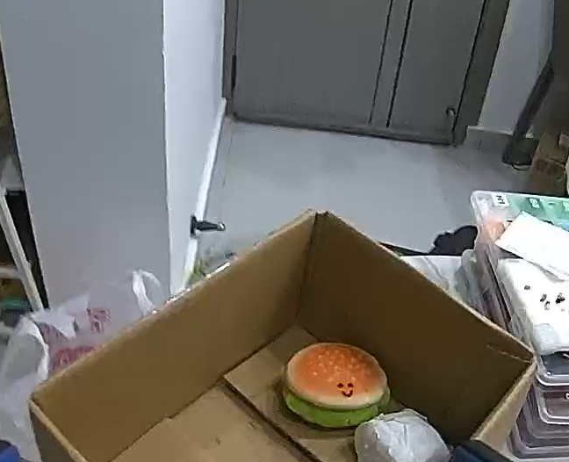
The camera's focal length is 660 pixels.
point (392, 4) observed depth (cm):
175
point (259, 256) depth estimate (cm):
35
point (49, 179) range from camera (cm):
102
point (77, 71) z-depth (cm):
90
distant one of point (521, 393), point (72, 145):
point (72, 145)
